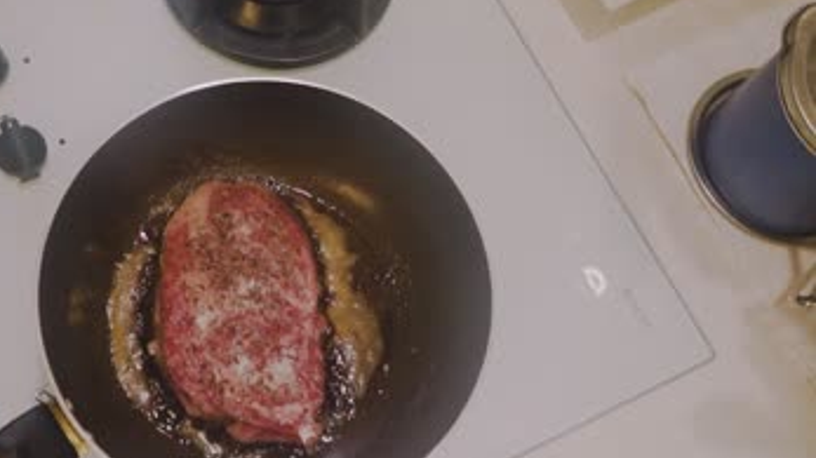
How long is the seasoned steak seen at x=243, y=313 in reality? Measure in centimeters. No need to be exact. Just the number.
17
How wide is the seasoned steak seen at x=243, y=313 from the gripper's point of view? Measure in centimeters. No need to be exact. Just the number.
10
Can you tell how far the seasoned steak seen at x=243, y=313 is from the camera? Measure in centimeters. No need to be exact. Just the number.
97
